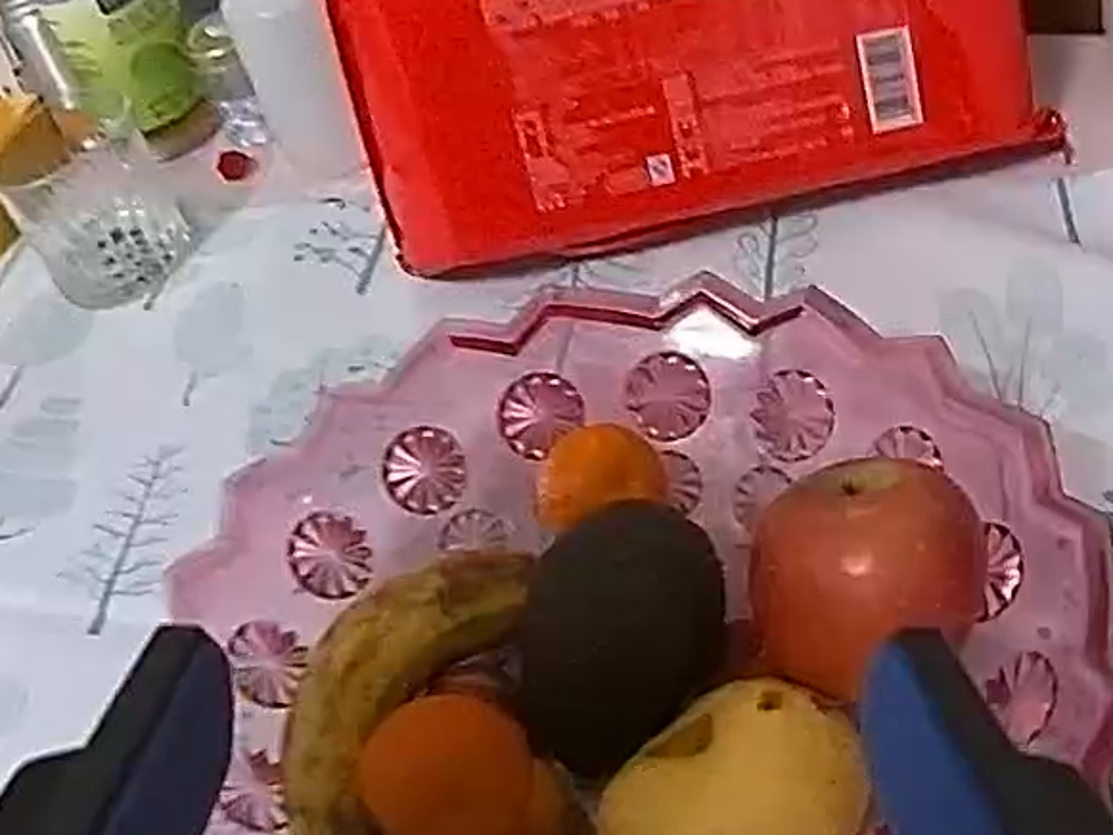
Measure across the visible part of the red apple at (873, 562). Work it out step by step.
Actual size ≈ 6.7 cm
Edges: (758, 636), (969, 502)
Size in the image = sqrt((969 - 758)^2 + (636 - 502)^2) = 250 px
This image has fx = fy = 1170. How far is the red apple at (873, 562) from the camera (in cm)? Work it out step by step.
Distance from the camera = focal length * actual size / size in the image = 1170 * 6.7 / 250 = 31.4 cm
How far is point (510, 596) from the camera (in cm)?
35.6
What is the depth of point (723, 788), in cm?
26.9
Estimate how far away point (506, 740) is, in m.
0.290
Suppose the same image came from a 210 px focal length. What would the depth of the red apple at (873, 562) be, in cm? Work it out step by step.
Distance from the camera = focal length * actual size / size in the image = 210 * 6.7 / 250 = 5.6 cm
